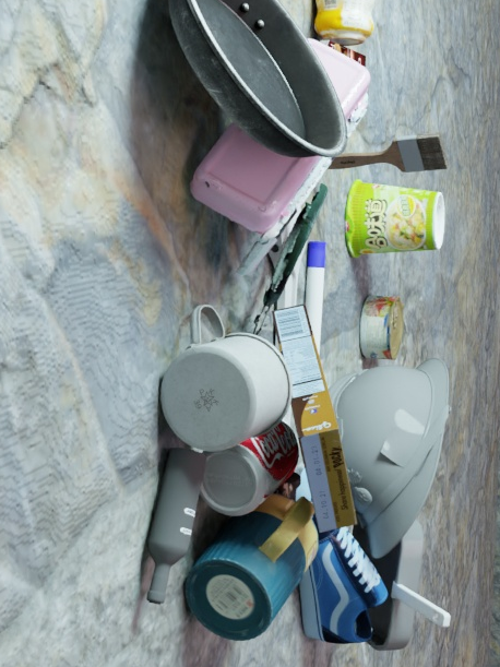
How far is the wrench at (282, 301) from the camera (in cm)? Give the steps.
Edge pixels: (304, 238), (289, 426)
Real span across the view ≈ 18.6 cm
Span in pixels = √((304 - 289)² + (426 - 238)²) = 189 px
Focal length ≈ 1000 px
Distance from the camera = focal length × real span / span in pixels = 1000 × 18.6 / 189 = 98.4 cm
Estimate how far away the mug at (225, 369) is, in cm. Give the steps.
Edge pixels: (261, 336), (193, 449)
Real span across the view ≈ 10.1 cm
Span in pixels = √((261 - 193)² + (449 - 336)²) = 132 px
Distance from the camera = focal length × real span / span in pixels = 1000 × 10.1 / 132 = 76.5 cm
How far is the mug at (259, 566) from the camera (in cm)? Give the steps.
Edge pixels: (304, 497), (211, 632)
Real span across the view ≈ 13.8 cm
Span in pixels = √((304 - 211)² + (632 - 497)²) = 164 px
Distance from the camera = focal length × real span / span in pixels = 1000 × 13.8 / 164 = 84.1 cm
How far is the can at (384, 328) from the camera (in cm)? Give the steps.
Edge pixels: (381, 296), (381, 359)
Real span across the view ≈ 8.4 cm
Span in pixels = 359 - 296 = 63 px
Distance from the camera = focal length × real span / span in pixels = 1000 × 8.4 / 63 = 133.3 cm
